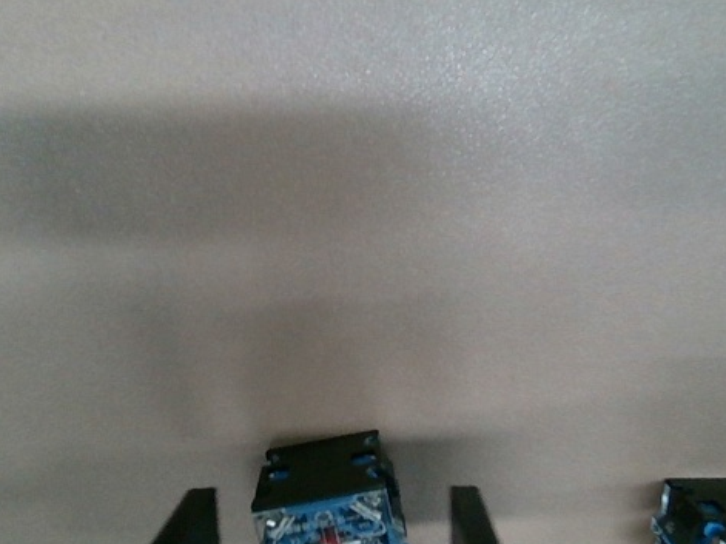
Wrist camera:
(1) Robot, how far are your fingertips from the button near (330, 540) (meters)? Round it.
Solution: 0.02
